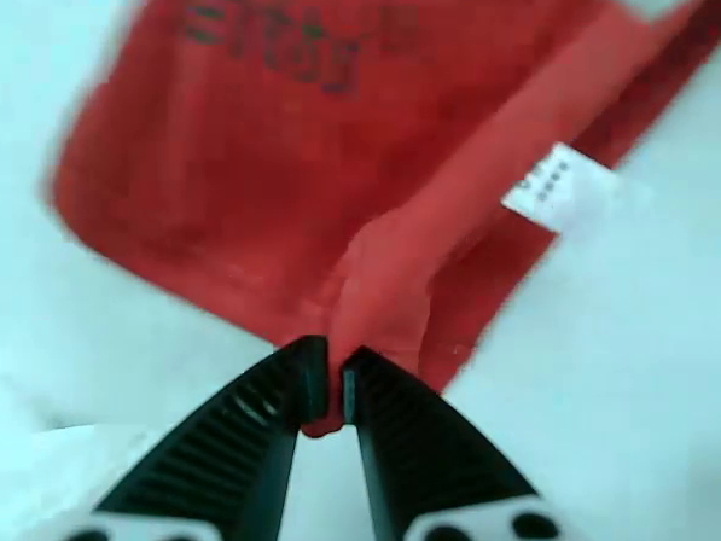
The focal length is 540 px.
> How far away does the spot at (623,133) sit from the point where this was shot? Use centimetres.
14.2 cm
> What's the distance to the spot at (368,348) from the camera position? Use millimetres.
132 mm
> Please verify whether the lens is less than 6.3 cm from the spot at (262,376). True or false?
False
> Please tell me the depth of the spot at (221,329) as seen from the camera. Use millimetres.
183 mm
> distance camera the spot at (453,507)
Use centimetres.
8.0 cm
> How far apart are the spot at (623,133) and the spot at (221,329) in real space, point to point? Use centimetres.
13.4 cm
